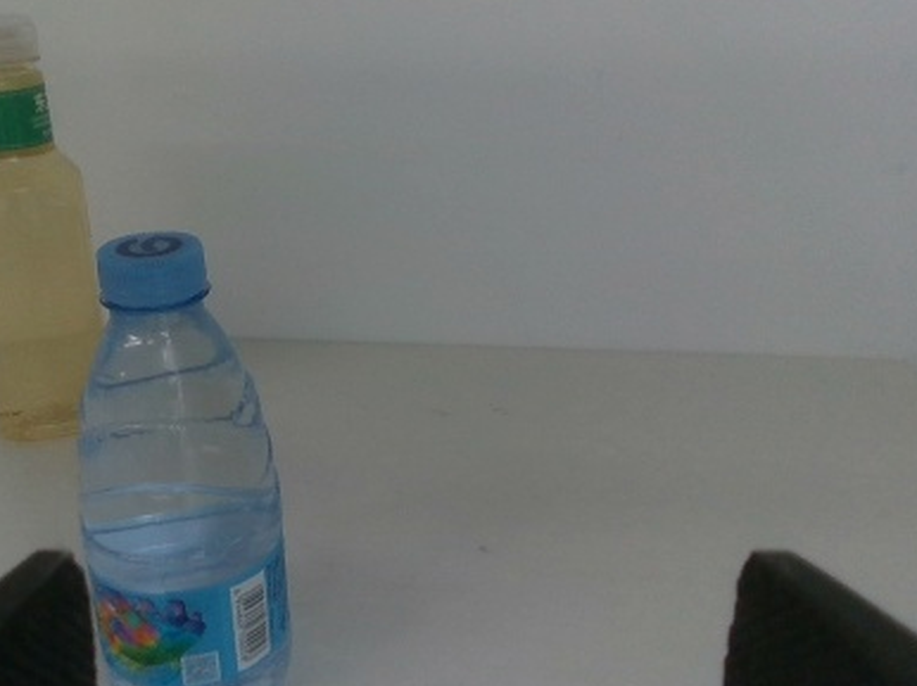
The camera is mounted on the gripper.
Tell me how far into the scene the yellow bottle sits, measured from the camera. [mm]

508

Relative to the gripper, how far over to the left or right is the yellow bottle, in mm?

left 167

